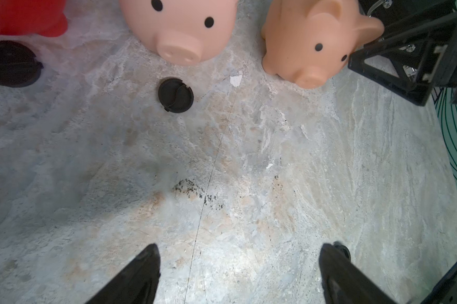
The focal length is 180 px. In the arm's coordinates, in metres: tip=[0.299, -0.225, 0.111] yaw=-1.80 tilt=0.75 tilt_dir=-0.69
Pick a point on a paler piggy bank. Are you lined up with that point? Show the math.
Paler piggy bank: pixel (178, 21)
Spot straight below the gripper: (201, 218)
Offset right in the picture: about -0.037 m
Offset up in the picture: about 0.145 m
Picture right, in the arm's axes = (cos(yaw), sin(yaw)) = (cos(-1.80), sin(-1.80)) = (-0.227, -0.974)
Picture up, in the arm's axes = (-sin(yaw), cos(yaw)) = (0.974, -0.227)
Move = offset right * picture right + offset up * picture up = -0.037 * (-0.227, -0.974) + 0.145 * (0.974, -0.227) = (0.150, 0.003) m
Target = tip + move = (0.299, -0.225) + (0.150, 0.003) = (0.449, -0.222) m
Distance to move = sqrt(0.150^2 + 0.003^2) = 0.150 m
Lined up (within 0.02 m)? 0.150 >= 0.02, so no
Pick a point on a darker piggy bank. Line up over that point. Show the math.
Darker piggy bank: pixel (313, 43)
Spot straight below the gripper: (201, 218)
Offset right in the picture: about 0.096 m
Offset up in the picture: about 0.170 m
Picture right, in the arm's axes = (cos(yaw), sin(yaw)) = (cos(-1.80), sin(-1.80)) = (-0.227, -0.974)
Picture up, in the arm's axes = (-sin(yaw), cos(yaw)) = (0.974, -0.227)
Move = offset right * picture right + offset up * picture up = 0.096 * (-0.227, -0.974) + 0.170 * (0.974, -0.227) = (0.144, -0.132) m
Target = tip + move = (0.299, -0.225) + (0.144, -0.132) = (0.443, -0.357) m
Distance to move = sqrt(0.144^2 + (-0.132)^2) = 0.195 m
Lined up before the move (within 0.02 m)? 0.195 >= 0.02, so no
